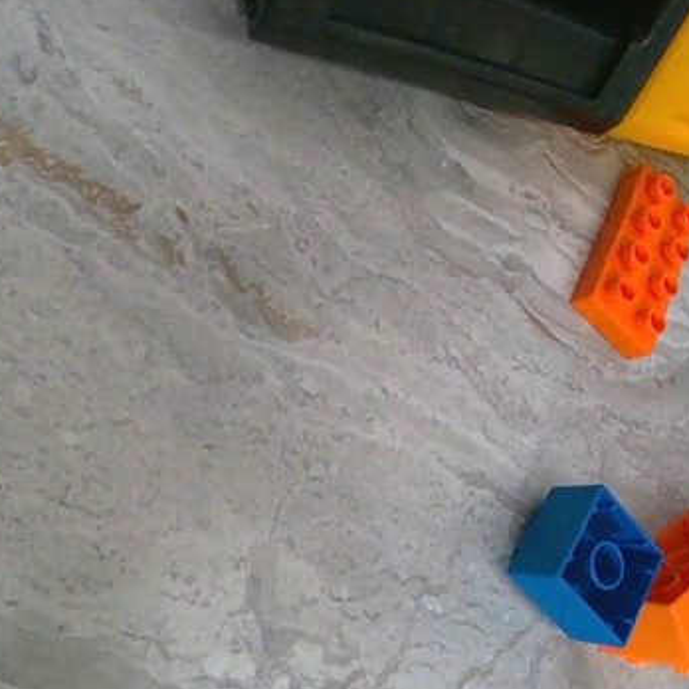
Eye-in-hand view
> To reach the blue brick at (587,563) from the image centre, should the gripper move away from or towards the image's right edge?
towards
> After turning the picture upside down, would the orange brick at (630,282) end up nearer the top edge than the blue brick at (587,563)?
no
